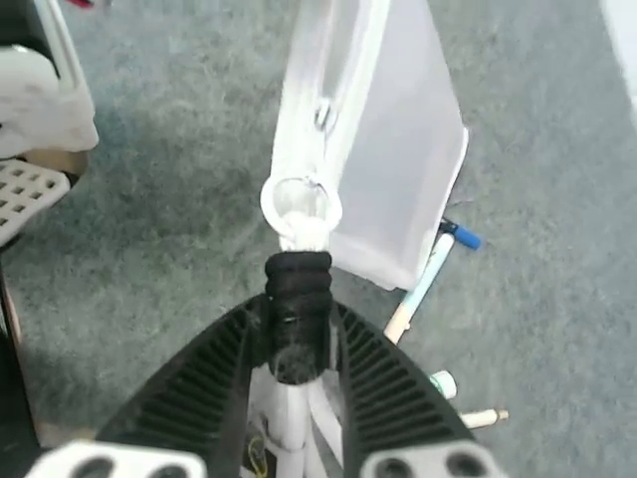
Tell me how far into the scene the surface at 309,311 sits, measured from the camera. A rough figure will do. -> 0.13 m
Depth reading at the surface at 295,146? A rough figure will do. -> 0.14 m
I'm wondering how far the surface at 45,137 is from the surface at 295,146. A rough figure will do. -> 0.15 m
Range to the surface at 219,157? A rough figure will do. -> 0.30 m
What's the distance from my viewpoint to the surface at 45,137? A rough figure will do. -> 0.22 m
